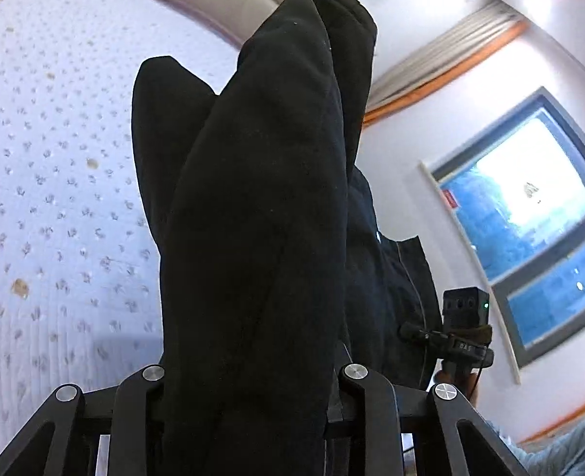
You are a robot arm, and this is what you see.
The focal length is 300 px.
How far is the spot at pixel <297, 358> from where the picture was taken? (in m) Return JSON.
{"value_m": 0.068}
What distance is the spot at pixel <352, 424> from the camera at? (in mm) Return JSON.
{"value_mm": 65}
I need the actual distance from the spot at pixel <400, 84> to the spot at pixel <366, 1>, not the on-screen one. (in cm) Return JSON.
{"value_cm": 73.1}
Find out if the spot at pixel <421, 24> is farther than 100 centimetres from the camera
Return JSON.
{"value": true}
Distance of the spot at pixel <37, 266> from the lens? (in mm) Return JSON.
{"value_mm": 251}
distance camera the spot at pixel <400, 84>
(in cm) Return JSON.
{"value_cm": 205.1}
